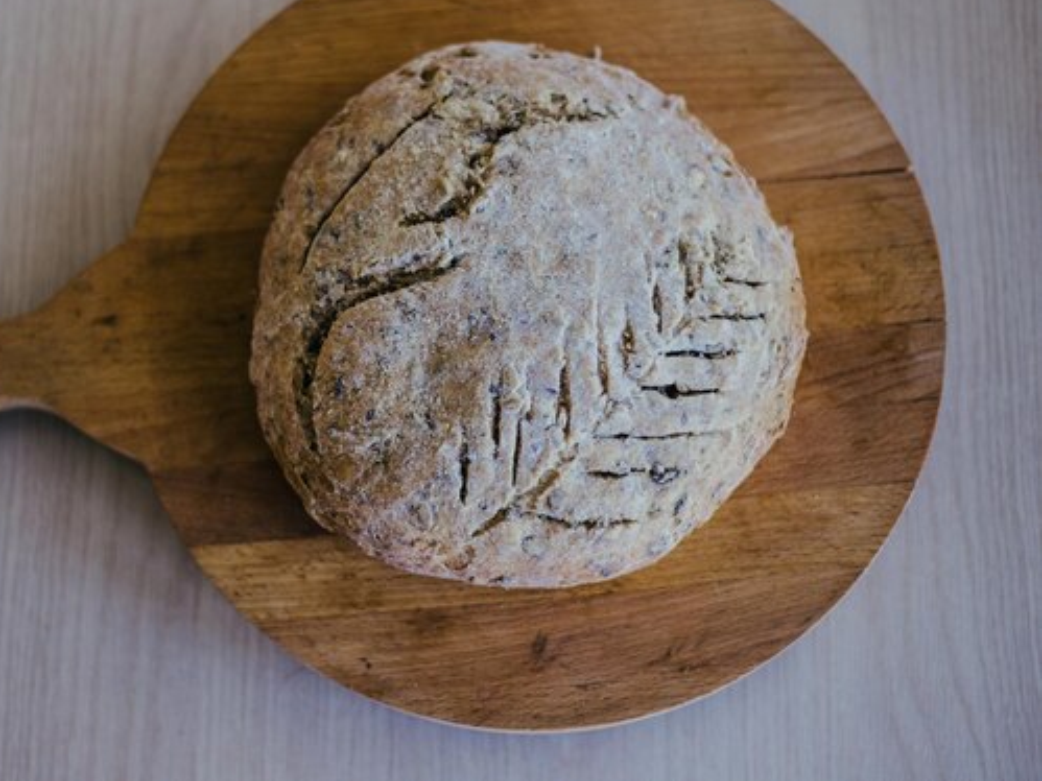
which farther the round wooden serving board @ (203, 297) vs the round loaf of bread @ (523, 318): the round wooden serving board
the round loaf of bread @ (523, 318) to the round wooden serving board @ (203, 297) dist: 0.144 meters
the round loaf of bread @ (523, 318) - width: 0.185 meters
